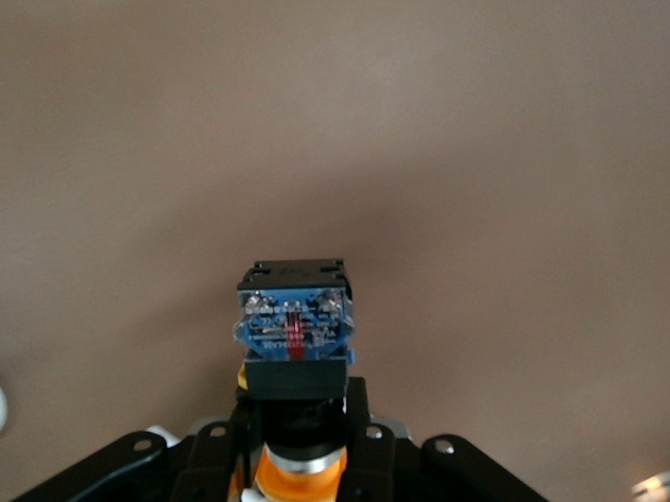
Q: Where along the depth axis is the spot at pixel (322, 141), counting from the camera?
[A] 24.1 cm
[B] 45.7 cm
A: [B] 45.7 cm
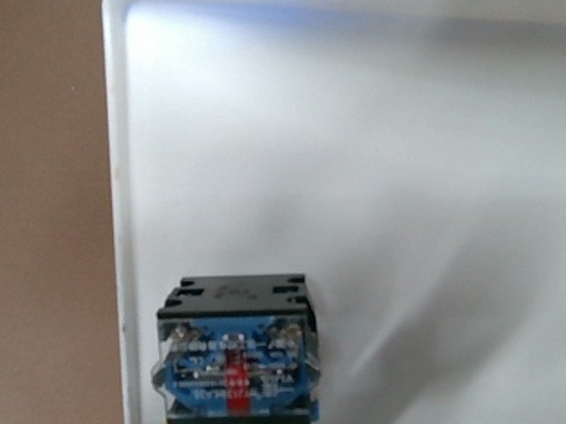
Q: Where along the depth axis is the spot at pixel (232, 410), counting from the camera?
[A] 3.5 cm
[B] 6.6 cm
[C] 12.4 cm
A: [C] 12.4 cm
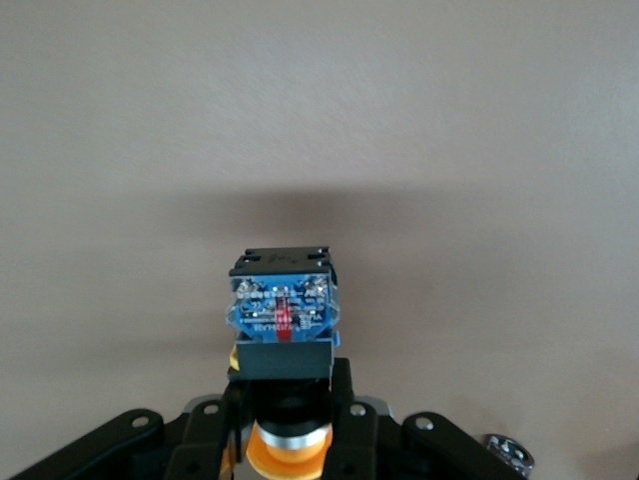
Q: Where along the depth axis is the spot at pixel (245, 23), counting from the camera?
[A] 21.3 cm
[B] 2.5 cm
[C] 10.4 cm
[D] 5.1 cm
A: [A] 21.3 cm
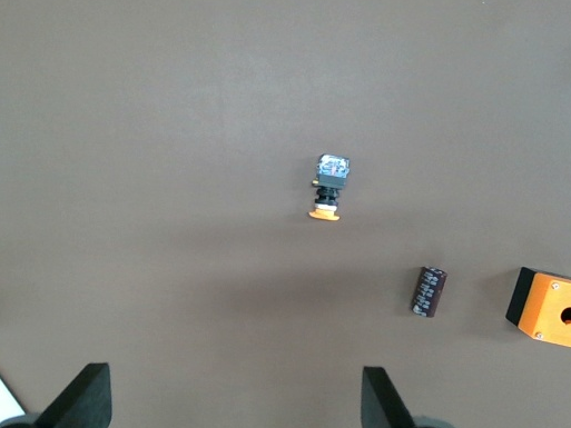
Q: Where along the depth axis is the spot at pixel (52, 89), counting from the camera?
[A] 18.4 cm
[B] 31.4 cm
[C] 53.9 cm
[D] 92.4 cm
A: [C] 53.9 cm
